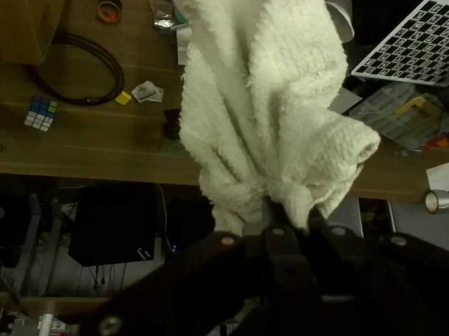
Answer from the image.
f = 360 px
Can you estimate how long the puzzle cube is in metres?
0.083 metres
